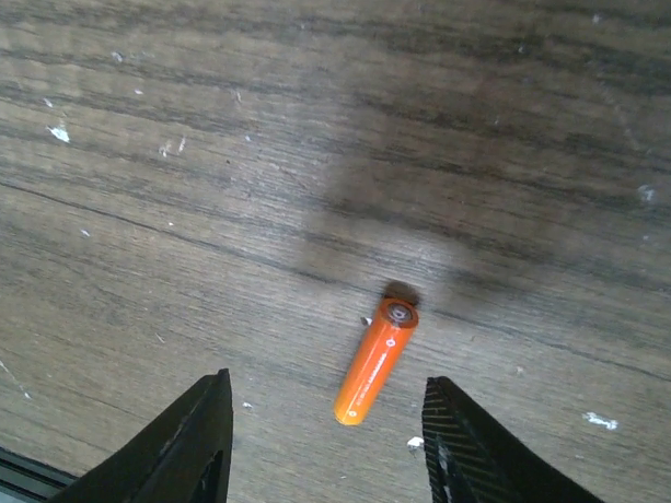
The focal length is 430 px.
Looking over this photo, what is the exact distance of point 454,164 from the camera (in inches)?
3.40

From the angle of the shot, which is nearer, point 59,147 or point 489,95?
point 489,95

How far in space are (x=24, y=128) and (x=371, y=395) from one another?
117 mm

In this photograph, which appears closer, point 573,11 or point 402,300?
point 573,11

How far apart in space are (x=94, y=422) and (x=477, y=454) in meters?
0.18

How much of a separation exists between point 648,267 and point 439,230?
4.2cm

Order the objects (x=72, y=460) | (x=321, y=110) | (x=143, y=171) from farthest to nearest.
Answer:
(x=72, y=460) → (x=143, y=171) → (x=321, y=110)

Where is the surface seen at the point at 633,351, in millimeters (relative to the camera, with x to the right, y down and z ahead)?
(68, 23, 98)

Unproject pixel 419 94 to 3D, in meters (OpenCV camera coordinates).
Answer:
(0.016, -0.030, 0.081)

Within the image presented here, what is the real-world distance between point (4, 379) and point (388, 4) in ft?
0.73

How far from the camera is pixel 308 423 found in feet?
0.47

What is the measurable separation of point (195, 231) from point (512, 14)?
8.6 cm

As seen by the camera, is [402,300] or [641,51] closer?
[641,51]

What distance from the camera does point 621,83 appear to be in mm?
72

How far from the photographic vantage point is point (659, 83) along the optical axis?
7.0cm

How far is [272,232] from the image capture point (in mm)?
107

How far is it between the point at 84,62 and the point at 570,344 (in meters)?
0.13

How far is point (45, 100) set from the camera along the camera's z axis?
4.11 inches

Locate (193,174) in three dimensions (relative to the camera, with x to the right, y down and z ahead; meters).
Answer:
(-0.035, -0.019, 0.104)

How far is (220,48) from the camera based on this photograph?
0.09m

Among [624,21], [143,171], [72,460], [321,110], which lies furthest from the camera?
[72,460]

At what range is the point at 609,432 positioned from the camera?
0.367ft

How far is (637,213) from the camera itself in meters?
0.08
